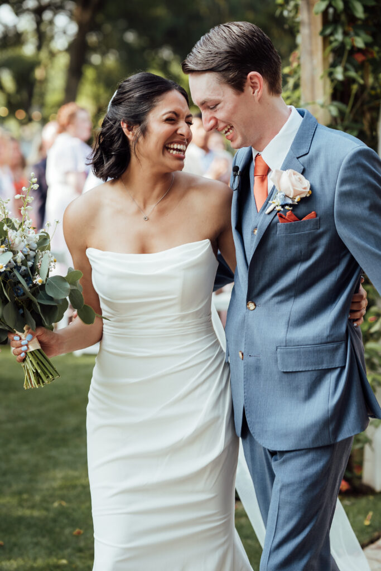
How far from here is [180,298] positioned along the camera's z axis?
9.24 ft

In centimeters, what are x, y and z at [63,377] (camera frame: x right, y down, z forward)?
(-140, 101, 755)

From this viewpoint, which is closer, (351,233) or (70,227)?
(351,233)

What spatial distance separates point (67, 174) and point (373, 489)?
5.12 meters

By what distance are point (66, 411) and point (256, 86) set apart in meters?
4.71

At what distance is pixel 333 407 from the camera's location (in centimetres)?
226

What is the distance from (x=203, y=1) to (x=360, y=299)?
622 inches

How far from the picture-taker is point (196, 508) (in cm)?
276

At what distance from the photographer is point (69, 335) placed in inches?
112

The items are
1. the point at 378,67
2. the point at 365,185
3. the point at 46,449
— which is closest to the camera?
the point at 365,185

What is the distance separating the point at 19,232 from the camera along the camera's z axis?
2572mm

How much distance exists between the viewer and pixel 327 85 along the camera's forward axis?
407 centimetres

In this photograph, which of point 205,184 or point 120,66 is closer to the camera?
point 205,184

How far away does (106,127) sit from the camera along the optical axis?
2.96 meters

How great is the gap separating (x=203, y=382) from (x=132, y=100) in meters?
1.20

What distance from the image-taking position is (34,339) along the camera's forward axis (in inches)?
104

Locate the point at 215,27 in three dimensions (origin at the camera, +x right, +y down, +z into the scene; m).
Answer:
(0.09, -0.92, 2.44)

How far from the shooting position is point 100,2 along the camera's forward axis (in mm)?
17750

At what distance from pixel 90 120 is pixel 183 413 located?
20.6 ft

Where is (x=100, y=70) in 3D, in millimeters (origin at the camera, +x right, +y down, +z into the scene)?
(-2566, -6105, 19453)

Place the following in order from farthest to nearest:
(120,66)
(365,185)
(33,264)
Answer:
(120,66) > (33,264) > (365,185)

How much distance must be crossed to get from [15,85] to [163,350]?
70.2 ft

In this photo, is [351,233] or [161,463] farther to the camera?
[161,463]
